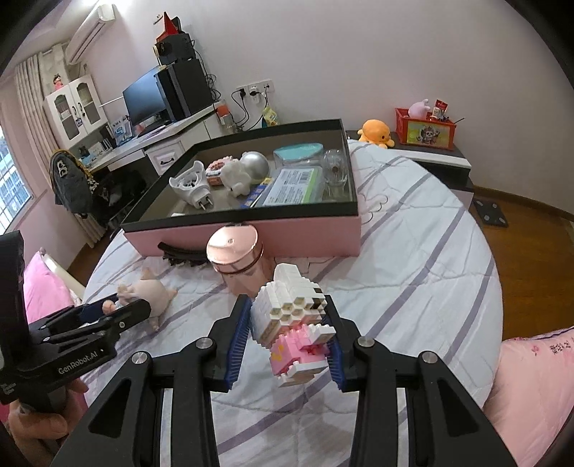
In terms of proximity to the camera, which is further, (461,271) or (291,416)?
(461,271)

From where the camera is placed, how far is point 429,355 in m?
0.06

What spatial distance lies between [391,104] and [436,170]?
0.49m

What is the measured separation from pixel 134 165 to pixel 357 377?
7.397 feet

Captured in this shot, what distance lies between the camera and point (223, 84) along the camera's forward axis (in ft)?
3.77

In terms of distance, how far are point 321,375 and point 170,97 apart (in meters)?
1.43

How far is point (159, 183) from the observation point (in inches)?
11.70

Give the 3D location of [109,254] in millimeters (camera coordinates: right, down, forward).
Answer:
(-290, 14, 287)

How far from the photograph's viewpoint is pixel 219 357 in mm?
71

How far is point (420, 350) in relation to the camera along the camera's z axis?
0.12 meters

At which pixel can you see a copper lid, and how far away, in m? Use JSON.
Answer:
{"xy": [237, 255], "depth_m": 0.161}

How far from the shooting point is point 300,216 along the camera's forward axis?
0.17 m

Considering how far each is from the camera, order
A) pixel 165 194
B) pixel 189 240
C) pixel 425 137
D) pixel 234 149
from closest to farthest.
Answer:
pixel 189 240, pixel 165 194, pixel 234 149, pixel 425 137

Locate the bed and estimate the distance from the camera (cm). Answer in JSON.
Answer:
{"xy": [413, 269], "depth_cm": 16.7}

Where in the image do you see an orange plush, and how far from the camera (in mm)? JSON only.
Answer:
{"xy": [375, 133], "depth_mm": 911}

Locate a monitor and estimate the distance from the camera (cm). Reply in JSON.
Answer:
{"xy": [144, 97], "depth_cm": 113.3}

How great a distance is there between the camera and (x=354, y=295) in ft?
0.55

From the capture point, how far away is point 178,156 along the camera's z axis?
1.04 meters

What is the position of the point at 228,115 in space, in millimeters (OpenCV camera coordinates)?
(-353, -848, 1232)

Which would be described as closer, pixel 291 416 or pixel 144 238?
pixel 291 416

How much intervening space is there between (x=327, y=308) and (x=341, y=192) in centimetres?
18.3
